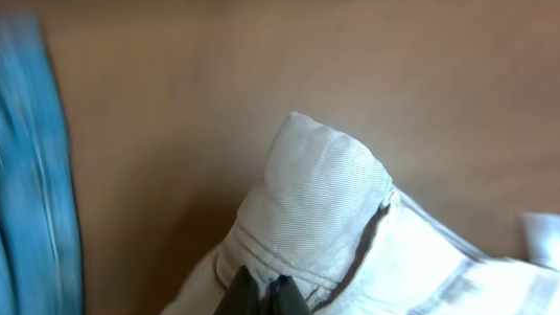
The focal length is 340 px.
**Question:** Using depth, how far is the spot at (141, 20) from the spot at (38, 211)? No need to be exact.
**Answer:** 157 mm

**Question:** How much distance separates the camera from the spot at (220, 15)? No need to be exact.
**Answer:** 261 mm

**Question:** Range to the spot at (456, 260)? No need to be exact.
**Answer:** 236 mm

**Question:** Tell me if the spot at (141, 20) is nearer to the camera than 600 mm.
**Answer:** Yes

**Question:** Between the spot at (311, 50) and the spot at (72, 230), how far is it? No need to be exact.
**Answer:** 216 mm

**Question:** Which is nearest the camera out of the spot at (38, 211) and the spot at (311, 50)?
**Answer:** The spot at (38, 211)

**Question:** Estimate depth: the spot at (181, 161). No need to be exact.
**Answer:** 243 mm

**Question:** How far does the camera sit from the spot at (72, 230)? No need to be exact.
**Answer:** 226 mm

